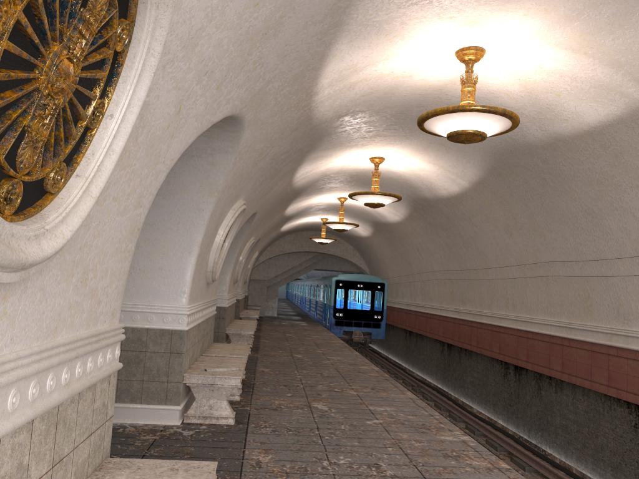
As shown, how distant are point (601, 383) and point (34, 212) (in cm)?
802

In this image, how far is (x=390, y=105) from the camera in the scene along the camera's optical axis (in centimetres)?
729

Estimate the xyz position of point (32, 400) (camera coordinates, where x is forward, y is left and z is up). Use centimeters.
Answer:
(199, 103, -58)

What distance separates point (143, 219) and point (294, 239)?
21.4 meters

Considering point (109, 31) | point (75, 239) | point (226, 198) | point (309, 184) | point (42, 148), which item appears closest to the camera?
point (42, 148)

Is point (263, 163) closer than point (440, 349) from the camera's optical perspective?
Yes

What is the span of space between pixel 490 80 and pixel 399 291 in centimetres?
1412

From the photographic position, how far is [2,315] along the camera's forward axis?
1712mm

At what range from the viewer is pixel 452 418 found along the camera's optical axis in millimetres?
11456

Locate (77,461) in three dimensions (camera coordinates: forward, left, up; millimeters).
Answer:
(2551, 1118, -1023)

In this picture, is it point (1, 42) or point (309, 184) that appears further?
point (309, 184)

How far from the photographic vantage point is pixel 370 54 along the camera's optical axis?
531 cm

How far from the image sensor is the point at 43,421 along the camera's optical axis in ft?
6.94

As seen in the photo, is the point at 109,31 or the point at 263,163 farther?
the point at 263,163

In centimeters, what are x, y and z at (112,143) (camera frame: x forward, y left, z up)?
(209, 79, 36)

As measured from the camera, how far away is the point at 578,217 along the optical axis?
25.7 ft

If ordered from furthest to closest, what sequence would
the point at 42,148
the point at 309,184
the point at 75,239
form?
the point at 309,184 > the point at 75,239 > the point at 42,148

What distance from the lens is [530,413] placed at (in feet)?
32.7

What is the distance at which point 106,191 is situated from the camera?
245cm

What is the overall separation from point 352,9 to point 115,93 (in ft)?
8.42

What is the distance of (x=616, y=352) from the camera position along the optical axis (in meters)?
7.51

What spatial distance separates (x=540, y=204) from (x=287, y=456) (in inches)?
226

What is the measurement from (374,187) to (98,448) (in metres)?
8.06
